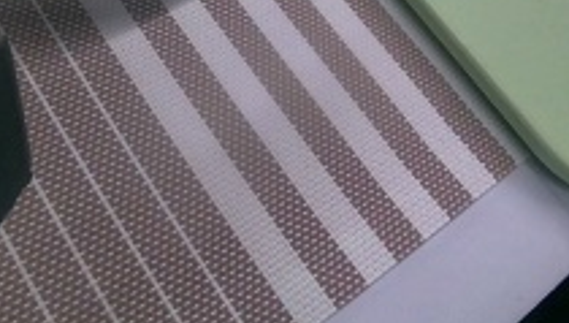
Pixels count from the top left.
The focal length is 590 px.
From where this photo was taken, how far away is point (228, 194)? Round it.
Roughly 7 inches
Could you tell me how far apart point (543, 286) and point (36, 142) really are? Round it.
Roughly 6 inches
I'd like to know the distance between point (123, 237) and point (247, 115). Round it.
Roughly 2 inches
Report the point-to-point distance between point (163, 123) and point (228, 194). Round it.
Roughly 1 inch
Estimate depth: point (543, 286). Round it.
Roughly 7 inches
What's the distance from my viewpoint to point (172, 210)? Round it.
Roughly 6 inches
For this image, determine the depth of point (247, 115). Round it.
Roughly 7 inches
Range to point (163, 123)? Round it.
Roughly 7 inches
